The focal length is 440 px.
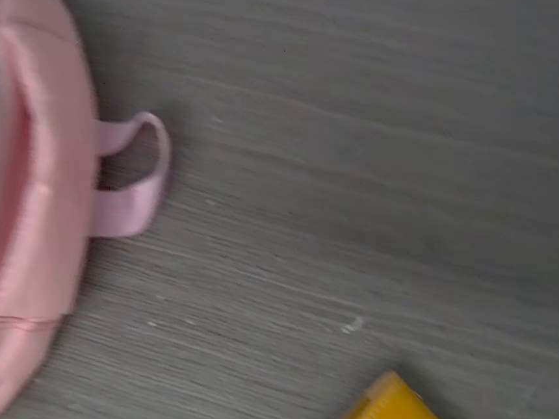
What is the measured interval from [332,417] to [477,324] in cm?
8.8

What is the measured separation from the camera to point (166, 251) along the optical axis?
0.799 ft

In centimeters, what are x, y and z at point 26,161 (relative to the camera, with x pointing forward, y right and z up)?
(20.0, -11.7, 2.0)

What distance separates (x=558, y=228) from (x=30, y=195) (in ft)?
0.863

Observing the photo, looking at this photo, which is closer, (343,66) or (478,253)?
(478,253)

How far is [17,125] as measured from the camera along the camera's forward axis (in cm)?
20.1

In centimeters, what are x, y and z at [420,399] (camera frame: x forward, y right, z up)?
(20.3, 6.7, -8.6)

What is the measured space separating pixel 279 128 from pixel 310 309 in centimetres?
9.9

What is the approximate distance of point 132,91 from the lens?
0.269m

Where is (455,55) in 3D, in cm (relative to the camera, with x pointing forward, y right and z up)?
(26.5, 10.0, 8.0)

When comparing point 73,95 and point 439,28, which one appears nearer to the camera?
point 73,95

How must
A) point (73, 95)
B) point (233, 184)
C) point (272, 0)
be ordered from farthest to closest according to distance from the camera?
point (272, 0) > point (233, 184) > point (73, 95)

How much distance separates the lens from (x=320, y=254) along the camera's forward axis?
239 mm

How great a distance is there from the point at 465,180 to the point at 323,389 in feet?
0.429

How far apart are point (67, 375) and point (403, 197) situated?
20.6 centimetres

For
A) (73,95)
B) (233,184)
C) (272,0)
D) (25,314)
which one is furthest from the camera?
(272,0)

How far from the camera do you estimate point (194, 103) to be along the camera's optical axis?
0.870 ft

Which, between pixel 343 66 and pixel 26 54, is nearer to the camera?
pixel 26 54

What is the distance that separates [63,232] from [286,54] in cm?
15.7

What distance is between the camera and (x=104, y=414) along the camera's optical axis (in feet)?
0.730

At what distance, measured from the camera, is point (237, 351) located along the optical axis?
0.228 metres

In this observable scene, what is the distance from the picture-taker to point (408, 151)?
251mm

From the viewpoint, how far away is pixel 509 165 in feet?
0.810
